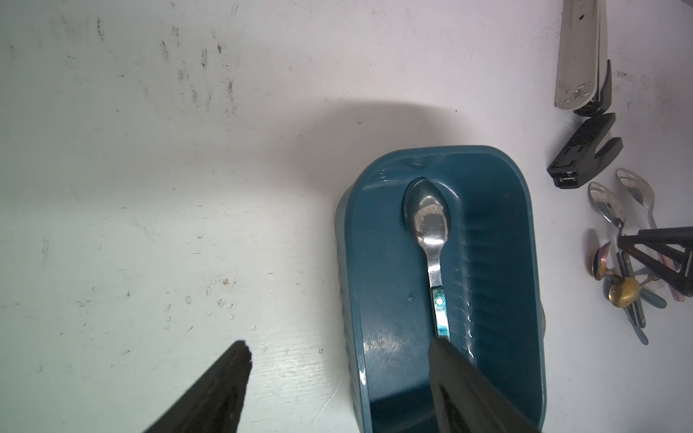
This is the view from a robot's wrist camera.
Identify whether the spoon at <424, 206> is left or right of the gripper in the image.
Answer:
right
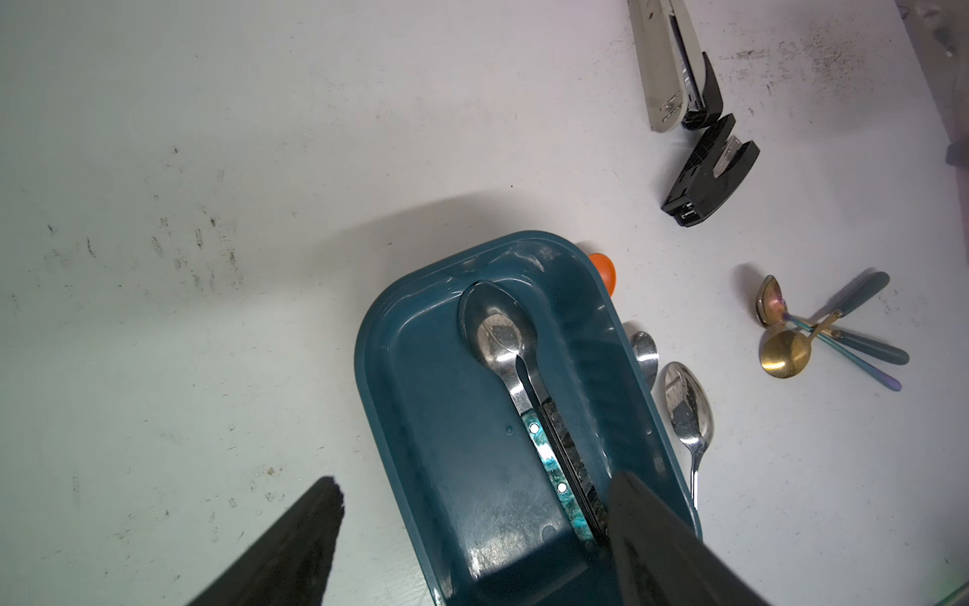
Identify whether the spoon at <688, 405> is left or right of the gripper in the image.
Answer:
right
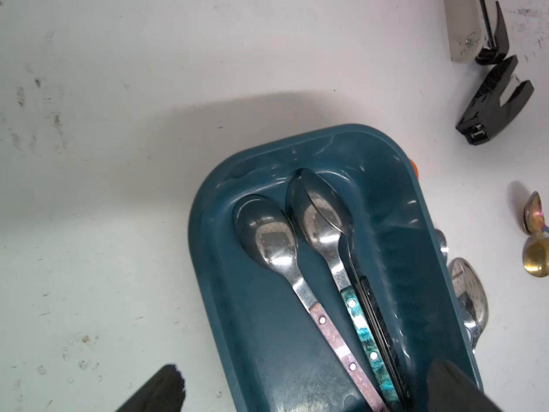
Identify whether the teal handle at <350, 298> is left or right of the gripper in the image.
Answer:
right
